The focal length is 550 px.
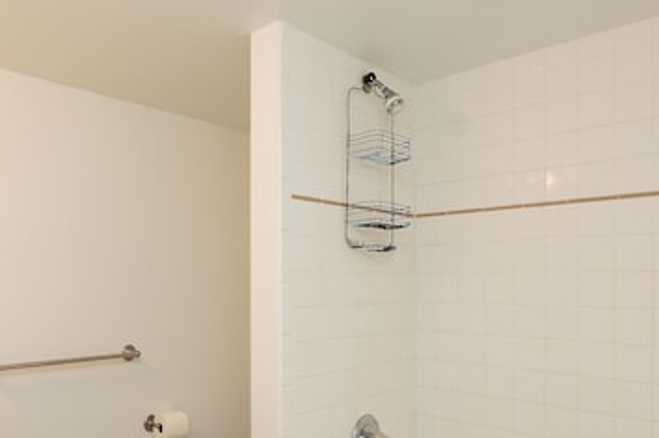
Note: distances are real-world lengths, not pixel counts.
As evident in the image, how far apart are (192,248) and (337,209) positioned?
1011 millimetres

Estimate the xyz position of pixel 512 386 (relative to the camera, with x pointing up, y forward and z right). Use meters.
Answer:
(-0.61, 1.98, 0.65)

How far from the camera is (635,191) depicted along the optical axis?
5.98 ft

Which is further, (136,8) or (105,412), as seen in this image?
(105,412)

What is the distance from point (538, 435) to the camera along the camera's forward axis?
1.90m

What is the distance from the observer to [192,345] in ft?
8.41

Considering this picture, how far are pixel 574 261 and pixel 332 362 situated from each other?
0.87 metres

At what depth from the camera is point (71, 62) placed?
1.99m

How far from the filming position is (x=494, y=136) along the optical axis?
2.15 meters

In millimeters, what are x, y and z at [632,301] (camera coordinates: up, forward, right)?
(-266, 1787, 935)

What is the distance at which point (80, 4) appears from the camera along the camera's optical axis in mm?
1602

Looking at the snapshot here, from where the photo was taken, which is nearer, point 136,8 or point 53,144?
point 136,8

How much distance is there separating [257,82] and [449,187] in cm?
88

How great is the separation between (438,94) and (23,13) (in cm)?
150

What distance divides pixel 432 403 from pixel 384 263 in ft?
1.98

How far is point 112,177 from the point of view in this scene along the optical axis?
7.62 ft

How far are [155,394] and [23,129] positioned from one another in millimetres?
1239

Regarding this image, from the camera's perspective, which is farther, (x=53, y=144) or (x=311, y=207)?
(x=53, y=144)

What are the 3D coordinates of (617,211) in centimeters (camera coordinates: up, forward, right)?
(1, 185, 90)

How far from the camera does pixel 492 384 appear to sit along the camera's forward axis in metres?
2.03

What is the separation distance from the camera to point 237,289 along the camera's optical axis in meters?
2.82
